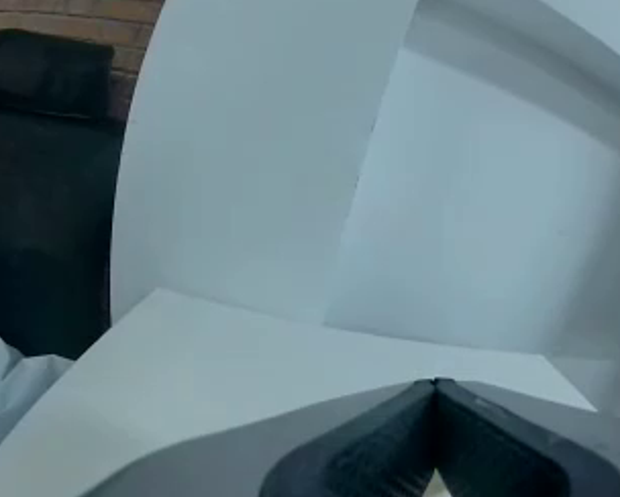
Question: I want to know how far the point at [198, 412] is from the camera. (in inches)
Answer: 13.2

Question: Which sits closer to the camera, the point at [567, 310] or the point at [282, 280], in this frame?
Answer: point at [282, 280]

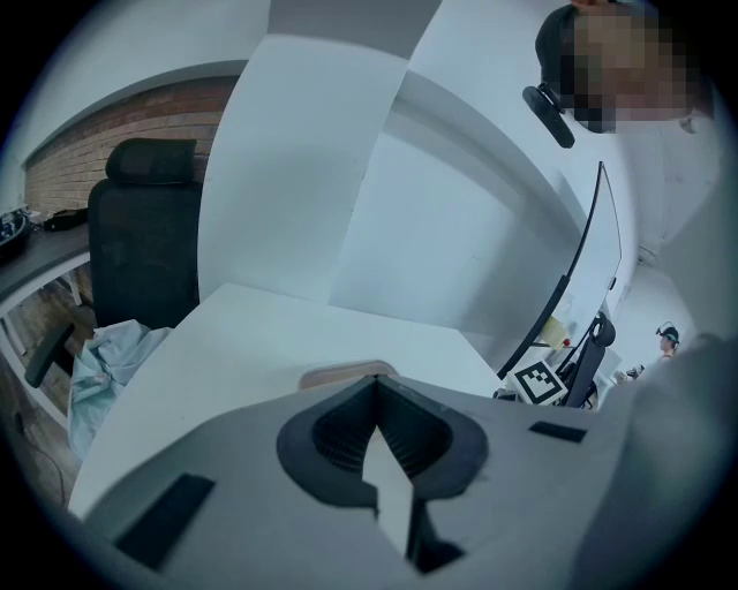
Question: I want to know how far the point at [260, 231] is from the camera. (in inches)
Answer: 14.9

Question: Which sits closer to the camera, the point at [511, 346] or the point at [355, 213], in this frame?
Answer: point at [355, 213]

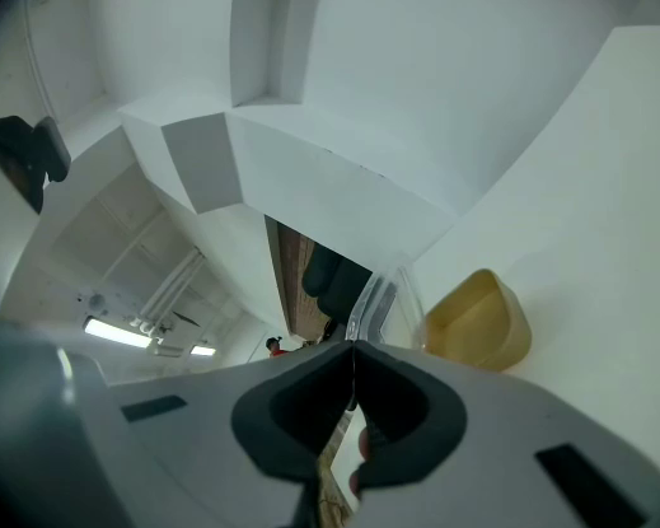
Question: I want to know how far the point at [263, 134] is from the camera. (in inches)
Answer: 17.9

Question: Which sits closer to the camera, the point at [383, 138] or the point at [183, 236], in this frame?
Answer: point at [383, 138]

